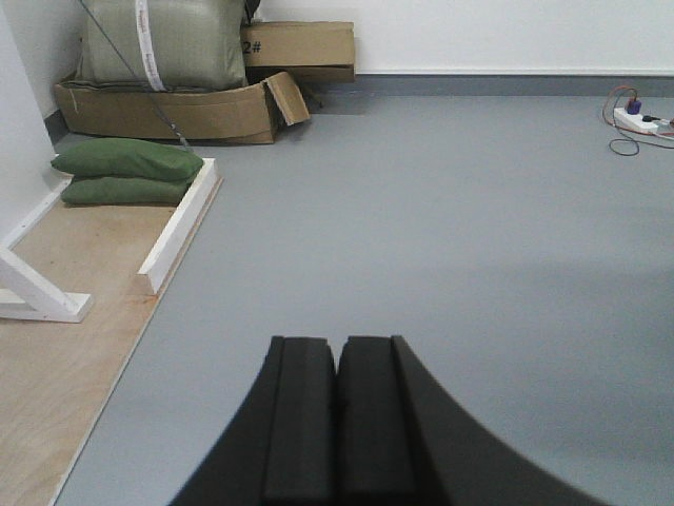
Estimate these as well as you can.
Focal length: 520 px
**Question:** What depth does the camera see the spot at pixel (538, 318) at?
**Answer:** It's about 137.2 cm away.

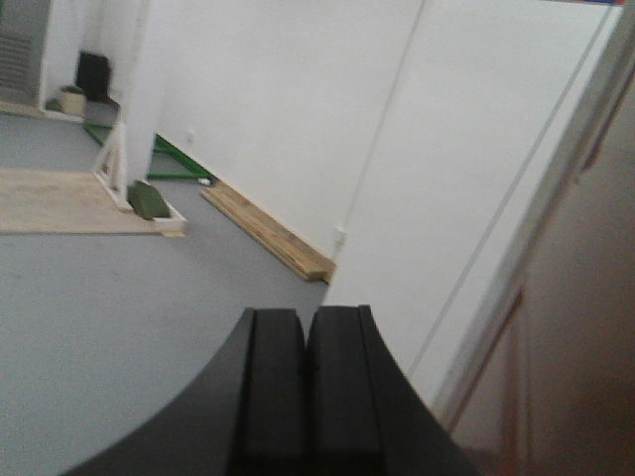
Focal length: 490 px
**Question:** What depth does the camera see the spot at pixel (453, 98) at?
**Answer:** It's about 125.1 cm away.

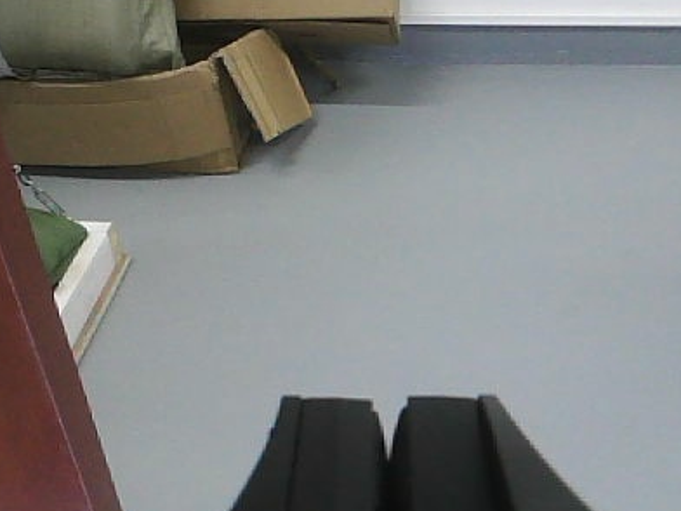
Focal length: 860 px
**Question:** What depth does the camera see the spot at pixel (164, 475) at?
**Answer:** It's about 127.5 cm away.

